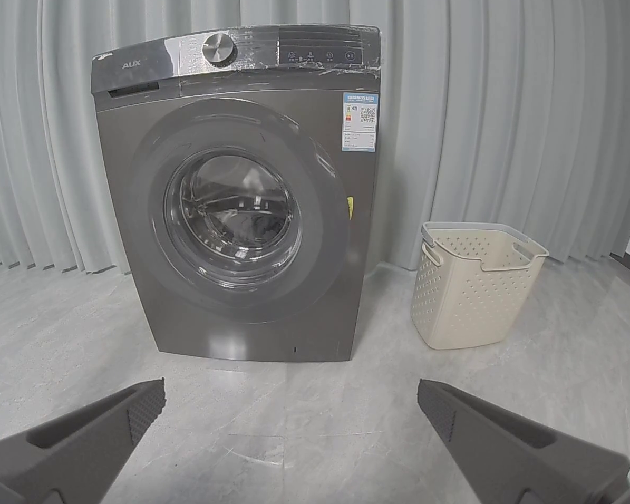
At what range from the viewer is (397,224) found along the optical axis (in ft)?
4.025

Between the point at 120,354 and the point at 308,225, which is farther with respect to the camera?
the point at 120,354

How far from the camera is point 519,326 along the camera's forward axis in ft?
3.039

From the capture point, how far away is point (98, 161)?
0.899 m

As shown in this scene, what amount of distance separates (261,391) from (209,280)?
1.110 ft

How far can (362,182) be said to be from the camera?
1.773 feet

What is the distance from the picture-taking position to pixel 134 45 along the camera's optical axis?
0.378 meters

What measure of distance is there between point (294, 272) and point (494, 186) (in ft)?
3.536

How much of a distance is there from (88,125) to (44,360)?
92.2 centimetres

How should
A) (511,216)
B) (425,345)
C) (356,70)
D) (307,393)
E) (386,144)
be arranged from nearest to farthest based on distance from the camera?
1. (356,70)
2. (307,393)
3. (425,345)
4. (386,144)
5. (511,216)

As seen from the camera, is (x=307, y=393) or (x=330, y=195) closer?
(x=330, y=195)

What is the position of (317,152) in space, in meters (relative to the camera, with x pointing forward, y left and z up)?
(0.508, -0.006, 0.192)

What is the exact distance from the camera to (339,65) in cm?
42.6

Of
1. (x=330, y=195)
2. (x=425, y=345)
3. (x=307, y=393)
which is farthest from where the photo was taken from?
(x=425, y=345)

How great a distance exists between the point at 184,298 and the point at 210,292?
0.226 ft

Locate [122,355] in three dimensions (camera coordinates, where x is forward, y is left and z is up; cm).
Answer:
(72.9, 61.6, -34.3)

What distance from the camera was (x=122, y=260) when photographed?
3.677 feet

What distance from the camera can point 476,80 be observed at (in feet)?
2.997

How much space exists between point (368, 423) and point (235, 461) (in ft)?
1.078

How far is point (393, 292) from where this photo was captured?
3.728 ft

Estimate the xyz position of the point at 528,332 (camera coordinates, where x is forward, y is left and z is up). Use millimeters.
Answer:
(890, -821, -308)

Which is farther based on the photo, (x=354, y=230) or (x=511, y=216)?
(x=511, y=216)

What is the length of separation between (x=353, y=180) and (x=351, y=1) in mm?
821
